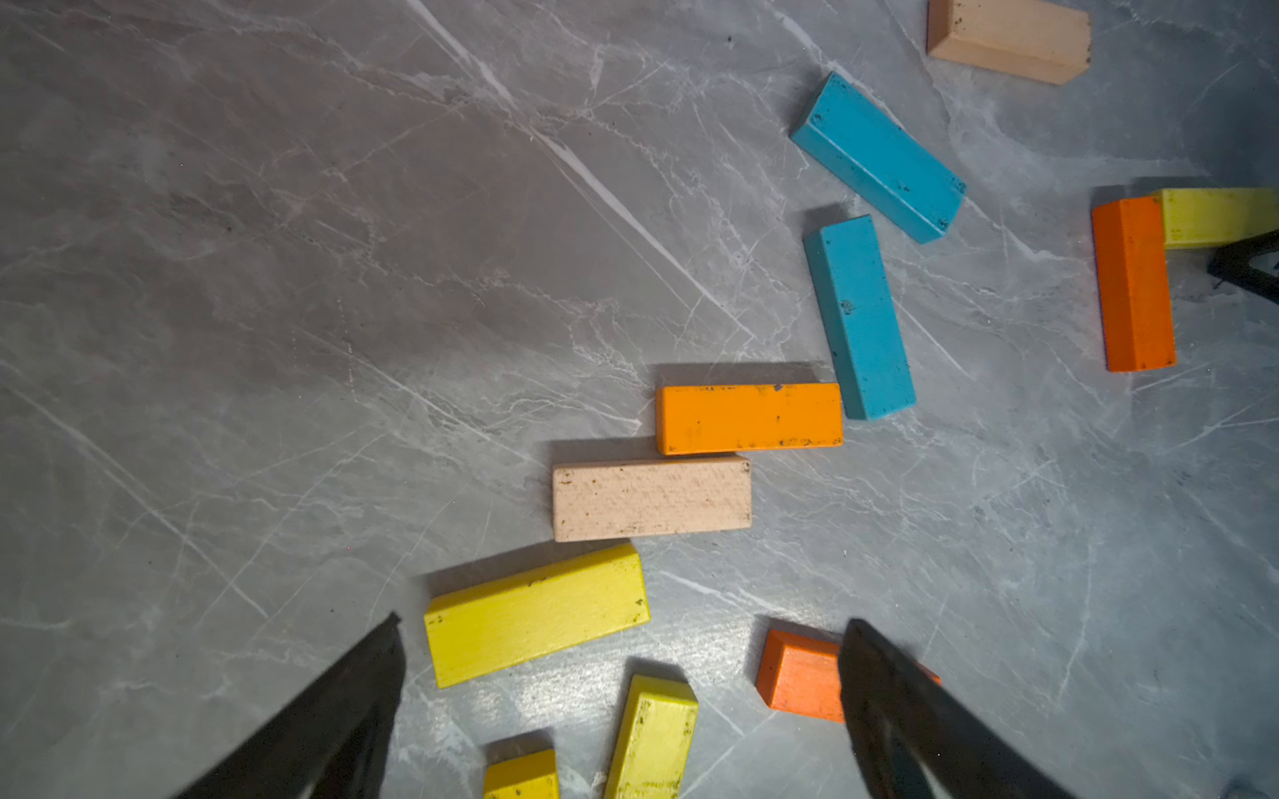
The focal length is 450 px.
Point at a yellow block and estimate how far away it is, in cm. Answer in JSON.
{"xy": [521, 617], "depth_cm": 18.1}
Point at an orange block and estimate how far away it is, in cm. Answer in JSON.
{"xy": [1126, 223], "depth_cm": 24.5}
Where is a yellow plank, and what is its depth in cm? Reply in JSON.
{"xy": [530, 772], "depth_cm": 18.5}
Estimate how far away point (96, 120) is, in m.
0.169
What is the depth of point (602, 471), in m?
0.188
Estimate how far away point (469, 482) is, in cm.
19.2
